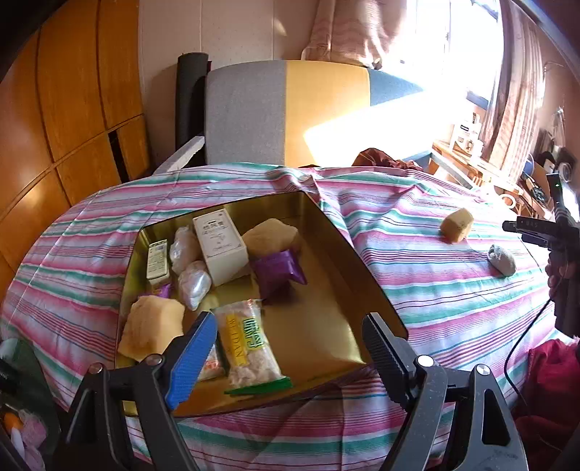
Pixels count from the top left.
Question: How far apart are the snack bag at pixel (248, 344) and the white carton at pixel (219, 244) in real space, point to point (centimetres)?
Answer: 12.8 cm

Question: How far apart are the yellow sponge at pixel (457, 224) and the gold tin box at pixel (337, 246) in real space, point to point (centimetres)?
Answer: 27.7 cm

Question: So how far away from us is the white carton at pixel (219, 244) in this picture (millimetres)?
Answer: 263 mm

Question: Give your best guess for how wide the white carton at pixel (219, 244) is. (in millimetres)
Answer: 52 mm

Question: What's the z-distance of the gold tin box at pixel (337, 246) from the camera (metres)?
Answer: 0.289 m

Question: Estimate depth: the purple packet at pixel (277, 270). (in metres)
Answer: 0.260 m

